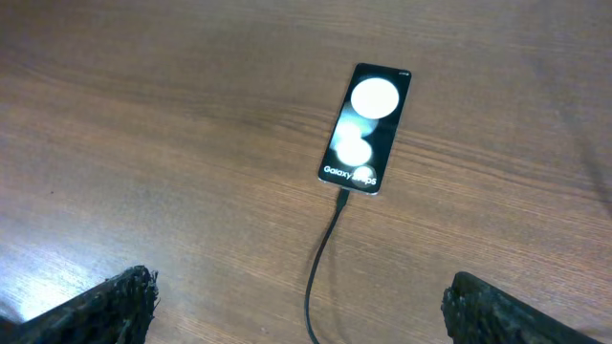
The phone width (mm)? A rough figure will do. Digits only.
70
